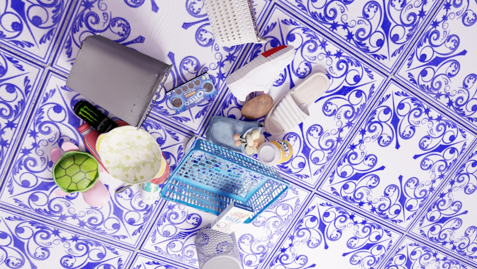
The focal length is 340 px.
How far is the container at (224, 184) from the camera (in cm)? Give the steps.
Opposite edges: (177, 165), (273, 201)
Physical span across the view ≈ 34.0 cm
Apparent span = √((273 − 177)² + (201 − 165)²) = 103 px
Distance from the camera = focal length × physical span / apparent span = 340 × 34.0 / 103 = 112.2 cm
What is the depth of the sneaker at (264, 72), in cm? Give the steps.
Opposite edges: (230, 91), (295, 48)
Physical span across the view ≈ 24.5 cm
Apparent span = √((295 − 230)² + (91 − 48)²) = 78 px
Distance from the camera = focal length × physical span / apparent span = 340 × 24.5 / 78 = 106.8 cm
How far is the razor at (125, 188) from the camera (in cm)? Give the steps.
Opposite edges: (115, 193), (132, 184)
Physical span across the view ≈ 6.6 cm
Apparent span = √((132 − 115)² + (193 − 184)²) = 19 px
Distance from the camera = focal length × physical span / apparent span = 340 × 6.6 / 19 = 118.1 cm
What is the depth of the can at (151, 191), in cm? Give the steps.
Opposite edges: (148, 181), (148, 204)
Physical span across the view ≈ 7.7 cm
Apparent span = 204 − 181 = 23 px
Distance from the camera = focal length × physical span / apparent span = 340 × 7.7 / 23 = 113.8 cm
